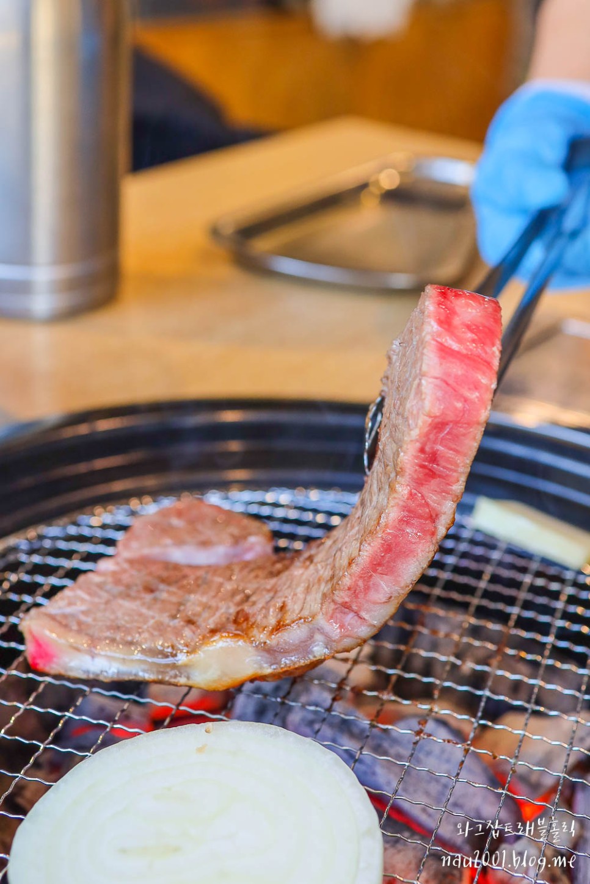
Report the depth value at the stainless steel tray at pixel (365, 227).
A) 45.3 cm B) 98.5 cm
B)
